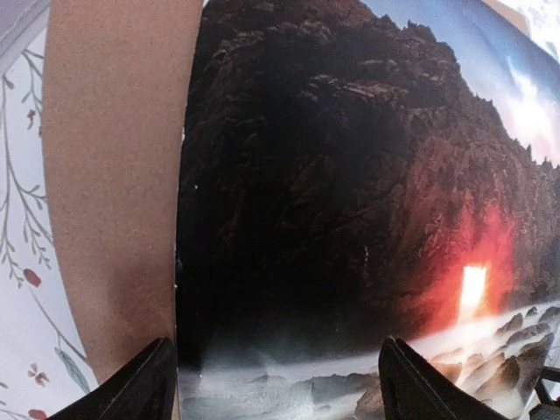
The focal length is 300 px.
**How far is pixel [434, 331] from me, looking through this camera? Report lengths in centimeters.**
12.6 centimeters

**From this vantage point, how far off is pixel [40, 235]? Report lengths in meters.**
0.081 meters

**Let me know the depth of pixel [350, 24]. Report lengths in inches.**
4.1 inches

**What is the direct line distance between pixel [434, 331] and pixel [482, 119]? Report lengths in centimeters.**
11.3 centimeters

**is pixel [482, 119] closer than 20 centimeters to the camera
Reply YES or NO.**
YES

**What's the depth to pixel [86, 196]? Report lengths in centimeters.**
8.3 centimeters

